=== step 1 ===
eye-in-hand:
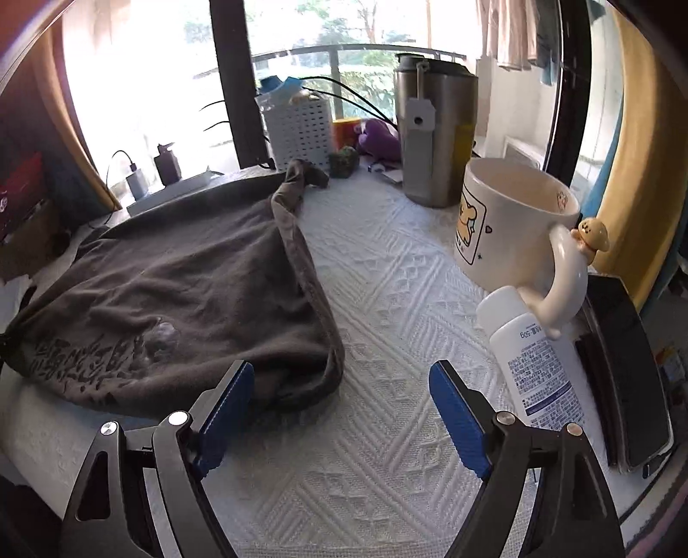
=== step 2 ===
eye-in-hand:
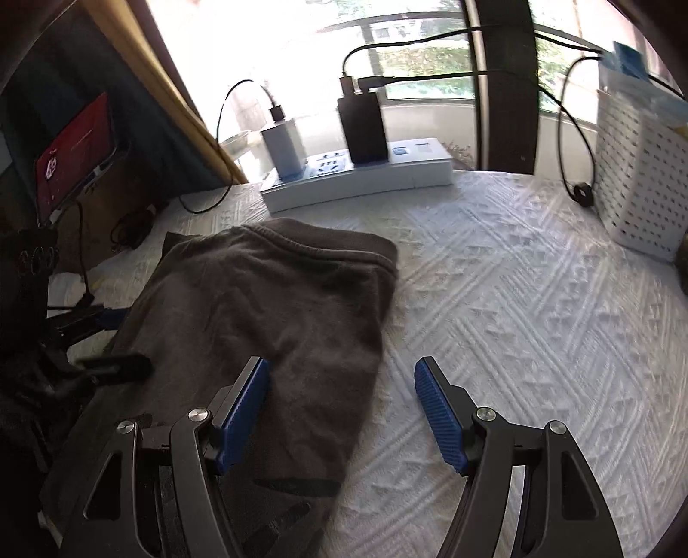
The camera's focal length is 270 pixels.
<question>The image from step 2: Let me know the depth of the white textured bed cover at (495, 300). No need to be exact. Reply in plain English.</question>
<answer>Seen from the camera, the white textured bed cover at (495, 300) lies at a depth of 14 cm.</answer>
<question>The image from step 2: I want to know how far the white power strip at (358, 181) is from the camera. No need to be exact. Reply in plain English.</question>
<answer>The camera sees the white power strip at (358, 181) at a depth of 22 cm.</answer>
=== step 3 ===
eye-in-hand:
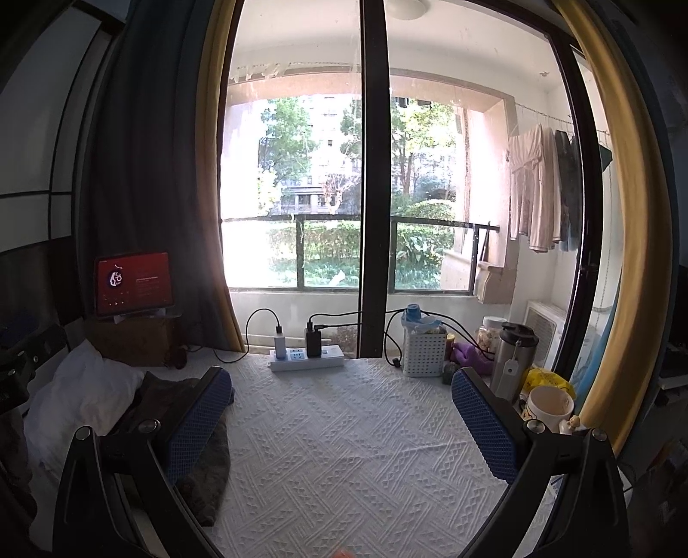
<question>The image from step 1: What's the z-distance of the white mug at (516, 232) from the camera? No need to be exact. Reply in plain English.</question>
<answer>The distance between the lens and the white mug at (516, 232) is 14 cm.</answer>
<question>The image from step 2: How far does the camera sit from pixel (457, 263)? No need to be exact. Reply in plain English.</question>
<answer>Looking through the camera, pixel (457, 263) is about 16 cm away.</answer>
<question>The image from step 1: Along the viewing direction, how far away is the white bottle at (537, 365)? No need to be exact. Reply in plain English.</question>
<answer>Measured from the camera, the white bottle at (537, 365) is 11 cm away.</answer>
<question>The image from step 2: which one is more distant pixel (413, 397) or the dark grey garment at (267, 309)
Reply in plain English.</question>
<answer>Comparing the dark grey garment at (267, 309) and pixel (413, 397), the more distant object is the dark grey garment at (267, 309).</answer>
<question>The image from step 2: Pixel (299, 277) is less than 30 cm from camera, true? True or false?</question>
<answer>True.</answer>
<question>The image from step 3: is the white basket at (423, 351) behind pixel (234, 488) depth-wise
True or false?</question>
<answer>True.</answer>
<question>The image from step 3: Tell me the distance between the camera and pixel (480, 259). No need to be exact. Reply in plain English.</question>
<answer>Seen from the camera, pixel (480, 259) lies at a depth of 216 cm.</answer>
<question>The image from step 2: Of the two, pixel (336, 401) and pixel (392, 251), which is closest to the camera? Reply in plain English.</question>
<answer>From the camera's viewpoint, the closer of pixel (336, 401) and pixel (392, 251) is pixel (336, 401).</answer>
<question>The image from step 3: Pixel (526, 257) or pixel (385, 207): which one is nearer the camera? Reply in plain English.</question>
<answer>Looking at pixel (526, 257) and pixel (385, 207), the camera sits closer to pixel (385, 207).</answer>
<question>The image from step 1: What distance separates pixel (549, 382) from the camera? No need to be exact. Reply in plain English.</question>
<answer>The range from the camera to pixel (549, 382) is 11 cm.</answer>
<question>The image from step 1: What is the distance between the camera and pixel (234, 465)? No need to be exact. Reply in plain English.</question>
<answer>The depth at pixel (234, 465) is 12 cm.</answer>
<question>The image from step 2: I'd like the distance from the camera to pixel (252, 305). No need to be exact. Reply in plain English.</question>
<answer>The z-distance from the camera to pixel (252, 305) is 15 cm.</answer>
